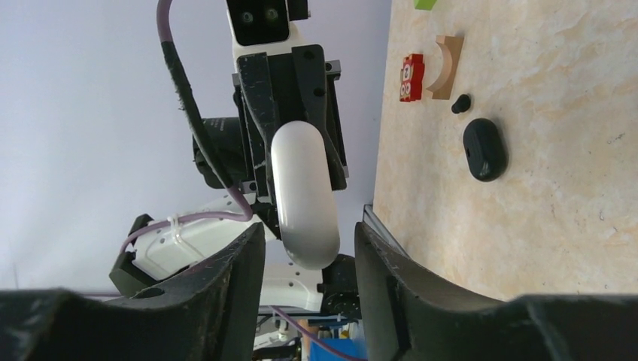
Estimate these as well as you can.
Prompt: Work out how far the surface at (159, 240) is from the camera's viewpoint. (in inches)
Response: 15.2 inches

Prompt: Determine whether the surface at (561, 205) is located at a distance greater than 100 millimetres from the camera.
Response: Yes

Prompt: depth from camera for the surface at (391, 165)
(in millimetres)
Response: 638 millimetres

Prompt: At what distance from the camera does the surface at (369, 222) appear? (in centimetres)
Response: 77.7 centimetres

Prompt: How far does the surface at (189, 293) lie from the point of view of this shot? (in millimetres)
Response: 69 millimetres

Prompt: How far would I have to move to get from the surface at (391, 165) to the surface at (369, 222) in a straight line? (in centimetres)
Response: 19.0 centimetres

